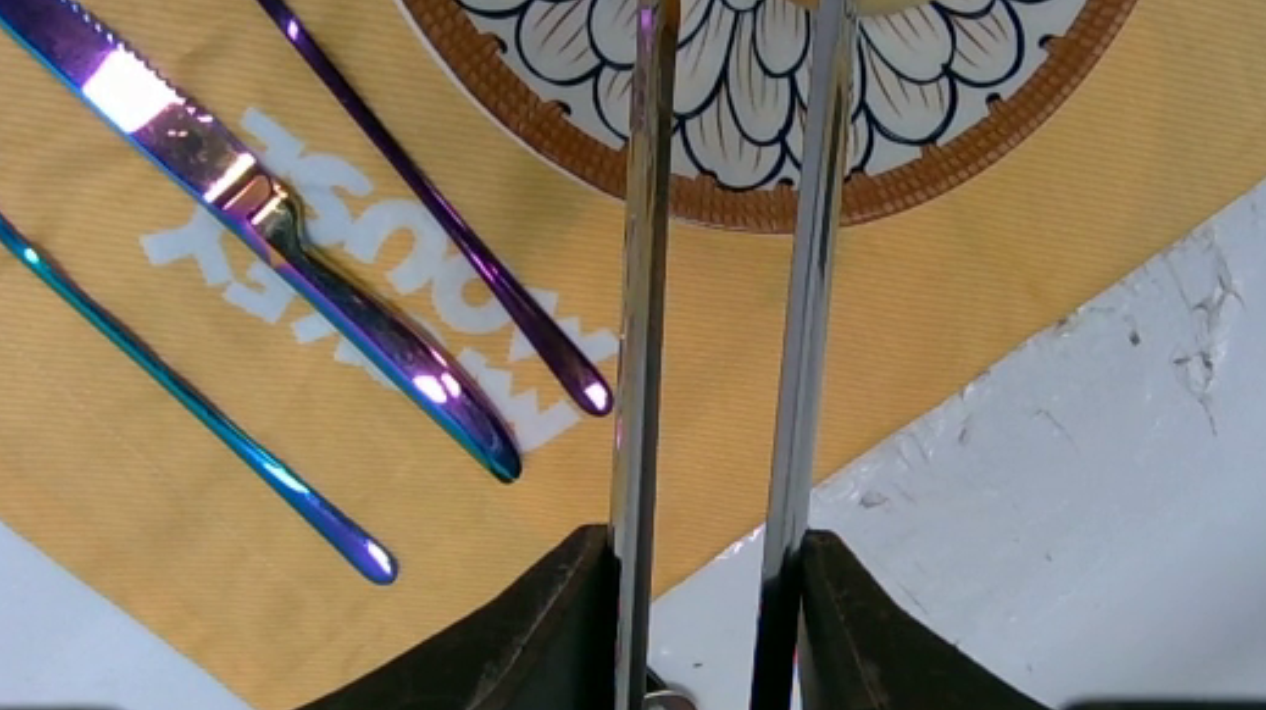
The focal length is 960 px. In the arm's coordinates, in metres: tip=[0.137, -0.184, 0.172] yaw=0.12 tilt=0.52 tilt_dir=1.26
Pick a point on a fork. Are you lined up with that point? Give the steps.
Fork: at (379, 137)
Where the gripper would land: (608, 286)
Offset right in the image ≈ -0.060 m
Offset up in the image ≈ 0.046 m
Image right, in the arm's axes = (cos(yaw), sin(yaw)) = (cos(0.12), sin(0.12)) = (0.993, 0.120)
Image up, in the arm's axes = (-sin(yaw), cos(yaw)) = (-0.120, 0.993)
Move = offset right × image right + offset up × image up = -0.060 × (0.993, 0.120) + 0.046 × (-0.120, 0.993) = (-0.065, 0.038) m
New position = tip + move = (0.137, -0.184) + (-0.065, 0.038) = (0.072, -0.146) m
Length of the move = √((-0.065)² + 0.038²) = 0.075 m
Lined up (within 0.02 m)? 0.075 ≥ 0.02, so no
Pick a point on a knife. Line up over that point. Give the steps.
Knife: at (245, 201)
Where the gripper would land: (608, 286)
Offset right in the image ≈ -0.097 m
Offset up in the image ≈ 0.030 m
Image right, in the arm's axes = (cos(yaw), sin(yaw)) = (cos(0.12), sin(0.12)) = (0.993, 0.120)
Image up, in the arm's axes = (-sin(yaw), cos(yaw)) = (-0.120, 0.993)
Move = offset right × image right + offset up × image up = -0.097 × (0.993, 0.120) + 0.030 × (-0.120, 0.993) = (-0.100, 0.018) m
New position = tip + move = (0.137, -0.184) + (-0.100, 0.018) = (0.037, -0.166) m
Length of the move = √((-0.100)² + 0.018²) = 0.102 m
Lined up before the move (within 0.02 m)? 0.102 ≥ 0.02, so no
